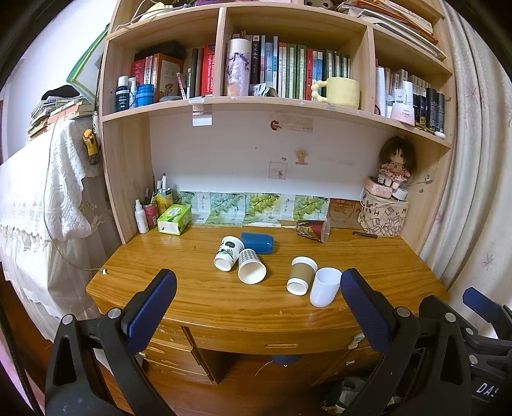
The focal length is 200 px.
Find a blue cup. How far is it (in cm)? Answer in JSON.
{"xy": [257, 242], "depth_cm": 58.1}
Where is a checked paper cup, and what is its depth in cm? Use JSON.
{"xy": [251, 266], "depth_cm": 48.2}
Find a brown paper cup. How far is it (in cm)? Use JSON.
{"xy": [300, 276], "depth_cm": 44.7}
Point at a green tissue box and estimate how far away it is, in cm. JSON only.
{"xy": [174, 219], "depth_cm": 65.9}
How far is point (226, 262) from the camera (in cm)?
51.2
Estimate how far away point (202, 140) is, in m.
0.718
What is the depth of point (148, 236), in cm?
65.9
